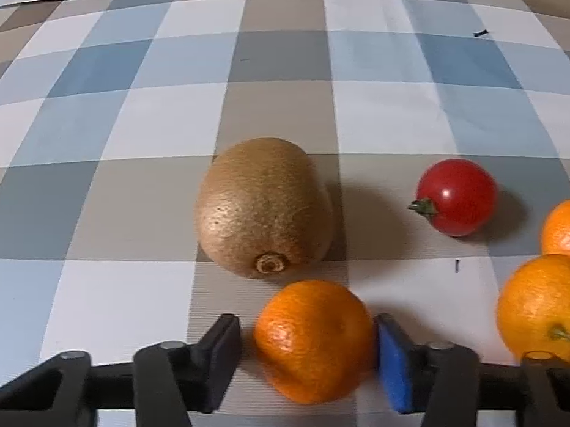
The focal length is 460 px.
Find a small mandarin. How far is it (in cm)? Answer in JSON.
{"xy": [314, 340], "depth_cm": 13.2}
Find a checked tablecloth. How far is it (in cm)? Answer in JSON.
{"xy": [122, 114], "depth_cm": 24.8}
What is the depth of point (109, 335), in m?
0.165
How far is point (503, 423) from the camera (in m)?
0.139
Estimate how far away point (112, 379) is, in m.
0.093
